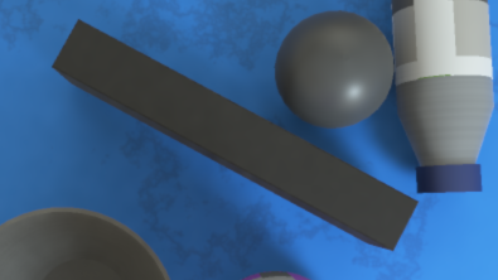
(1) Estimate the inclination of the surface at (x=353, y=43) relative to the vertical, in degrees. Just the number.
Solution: 74
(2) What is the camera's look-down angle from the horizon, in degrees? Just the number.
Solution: 84
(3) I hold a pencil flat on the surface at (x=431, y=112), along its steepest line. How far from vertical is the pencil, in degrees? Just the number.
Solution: 49
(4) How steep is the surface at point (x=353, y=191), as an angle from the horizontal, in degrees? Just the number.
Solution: 0
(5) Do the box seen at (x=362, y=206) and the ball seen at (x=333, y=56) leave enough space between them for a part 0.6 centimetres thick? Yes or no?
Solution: yes
